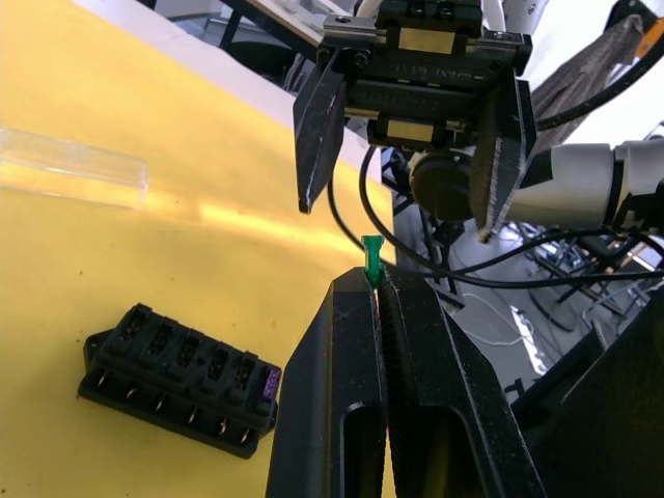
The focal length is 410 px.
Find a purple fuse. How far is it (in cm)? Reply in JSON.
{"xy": [271, 388], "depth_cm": 21.3}
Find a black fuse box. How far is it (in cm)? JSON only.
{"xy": [158, 370], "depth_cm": 19.3}
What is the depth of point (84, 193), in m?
0.28
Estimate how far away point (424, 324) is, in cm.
7.0
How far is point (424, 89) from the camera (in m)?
0.17
